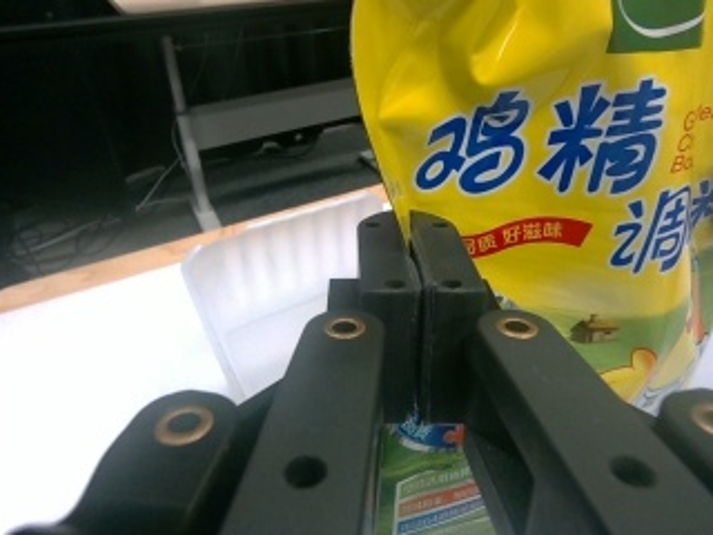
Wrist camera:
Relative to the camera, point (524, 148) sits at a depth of 0.096 m.
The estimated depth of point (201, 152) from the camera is 1.846 m.
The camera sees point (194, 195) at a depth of 1.710 m.
